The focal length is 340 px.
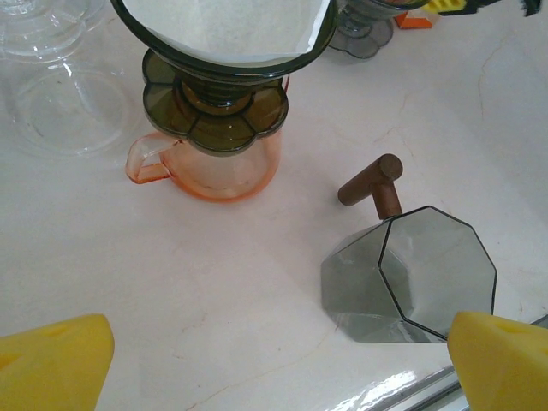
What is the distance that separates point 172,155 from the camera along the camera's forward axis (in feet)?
0.869

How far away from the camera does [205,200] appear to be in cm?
28.5

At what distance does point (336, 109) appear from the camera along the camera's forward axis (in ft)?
1.165

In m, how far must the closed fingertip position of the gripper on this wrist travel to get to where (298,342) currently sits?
0.186

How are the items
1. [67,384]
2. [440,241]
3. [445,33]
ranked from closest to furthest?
[67,384] → [440,241] → [445,33]

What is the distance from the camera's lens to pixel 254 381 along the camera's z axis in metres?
0.247

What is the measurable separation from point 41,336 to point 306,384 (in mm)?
221

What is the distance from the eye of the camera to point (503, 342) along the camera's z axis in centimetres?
7.3

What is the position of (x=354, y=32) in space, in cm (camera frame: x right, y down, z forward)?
(9.2, -19.8, 38.4)

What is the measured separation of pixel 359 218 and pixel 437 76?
0.230 metres

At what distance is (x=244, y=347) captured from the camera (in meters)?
0.253

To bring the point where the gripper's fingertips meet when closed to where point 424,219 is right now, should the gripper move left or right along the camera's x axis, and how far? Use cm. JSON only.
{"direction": "right", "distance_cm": 10.0}

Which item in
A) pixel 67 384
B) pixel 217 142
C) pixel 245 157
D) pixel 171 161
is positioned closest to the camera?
pixel 67 384

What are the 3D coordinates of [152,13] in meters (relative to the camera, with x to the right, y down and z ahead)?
(-0.047, -0.073, 0.128)

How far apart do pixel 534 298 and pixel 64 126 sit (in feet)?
1.523

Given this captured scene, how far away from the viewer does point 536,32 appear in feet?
1.632

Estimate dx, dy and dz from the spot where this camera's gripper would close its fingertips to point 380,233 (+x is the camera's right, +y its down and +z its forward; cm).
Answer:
(6.6, -1.7, 11.9)

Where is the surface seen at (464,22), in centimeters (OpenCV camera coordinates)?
(26.5, -25.5, 46.5)

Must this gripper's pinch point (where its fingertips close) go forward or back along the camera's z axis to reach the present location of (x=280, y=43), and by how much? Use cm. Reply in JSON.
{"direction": "forward", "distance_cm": 4.3}

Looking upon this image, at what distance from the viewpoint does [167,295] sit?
0.832 feet

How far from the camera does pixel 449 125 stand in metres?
0.386

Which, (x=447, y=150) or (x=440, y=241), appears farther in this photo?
(x=447, y=150)

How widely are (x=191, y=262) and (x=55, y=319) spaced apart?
3.91 inches

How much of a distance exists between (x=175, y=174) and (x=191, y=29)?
0.157 meters

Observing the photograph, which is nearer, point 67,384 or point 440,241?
point 67,384

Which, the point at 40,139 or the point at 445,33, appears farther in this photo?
the point at 445,33

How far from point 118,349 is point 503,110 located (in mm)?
490
